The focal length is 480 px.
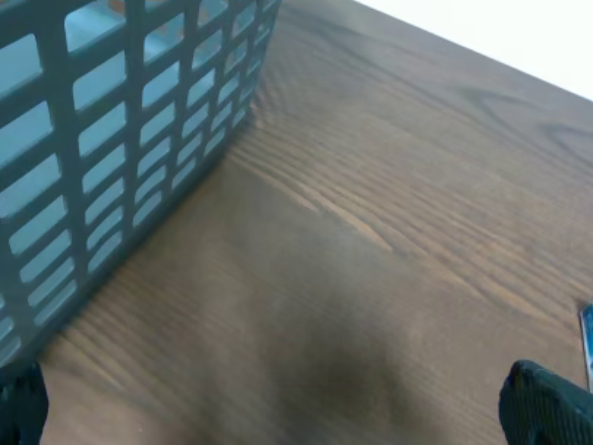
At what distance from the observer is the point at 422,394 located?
11.36 inches

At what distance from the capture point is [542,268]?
0.371 meters

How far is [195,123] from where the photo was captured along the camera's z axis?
261 mm

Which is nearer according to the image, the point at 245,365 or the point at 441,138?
the point at 245,365

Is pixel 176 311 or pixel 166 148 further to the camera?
pixel 176 311

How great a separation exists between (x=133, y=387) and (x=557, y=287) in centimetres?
30.5

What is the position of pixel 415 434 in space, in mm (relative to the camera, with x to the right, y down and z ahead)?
(67, 120, 273)

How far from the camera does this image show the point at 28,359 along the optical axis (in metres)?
0.212

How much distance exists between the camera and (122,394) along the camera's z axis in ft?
0.823

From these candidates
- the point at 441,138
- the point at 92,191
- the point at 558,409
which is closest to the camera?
the point at 558,409

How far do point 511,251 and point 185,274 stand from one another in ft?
0.818

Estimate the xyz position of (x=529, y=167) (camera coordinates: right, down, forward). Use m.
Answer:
(0.213, -0.050, 0.446)

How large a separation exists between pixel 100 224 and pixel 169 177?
0.062m

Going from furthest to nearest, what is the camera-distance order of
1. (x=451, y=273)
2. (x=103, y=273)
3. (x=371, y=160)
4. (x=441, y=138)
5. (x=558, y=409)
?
(x=441, y=138) → (x=371, y=160) → (x=451, y=273) → (x=103, y=273) → (x=558, y=409)

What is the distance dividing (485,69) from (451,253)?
282 mm

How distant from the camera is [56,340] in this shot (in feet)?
0.852

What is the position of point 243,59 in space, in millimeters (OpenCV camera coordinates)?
(-31, -96, 277)

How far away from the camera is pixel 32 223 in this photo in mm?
180

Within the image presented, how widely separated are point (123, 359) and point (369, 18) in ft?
1.556

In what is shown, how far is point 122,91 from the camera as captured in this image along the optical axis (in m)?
0.172

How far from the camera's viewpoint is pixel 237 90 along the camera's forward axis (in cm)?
29.7

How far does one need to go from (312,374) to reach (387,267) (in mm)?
99

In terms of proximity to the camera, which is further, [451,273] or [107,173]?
[451,273]
